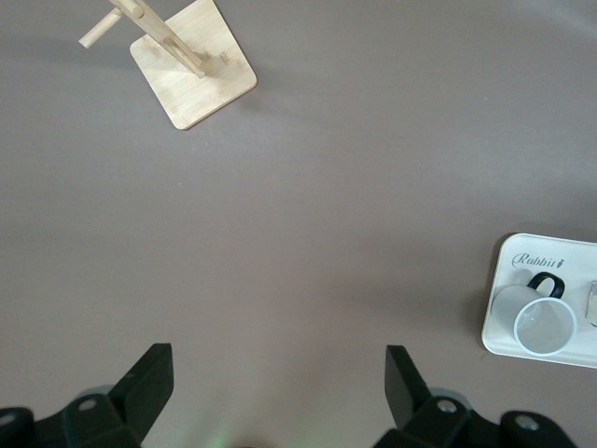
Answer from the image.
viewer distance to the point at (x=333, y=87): 60.0 centimeters
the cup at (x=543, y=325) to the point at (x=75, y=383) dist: 85.2 centimeters
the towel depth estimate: not in view
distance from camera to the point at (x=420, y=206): 62.1 centimeters
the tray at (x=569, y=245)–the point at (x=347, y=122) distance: 43.6 centimeters
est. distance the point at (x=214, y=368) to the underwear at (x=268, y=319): no underwear in this image
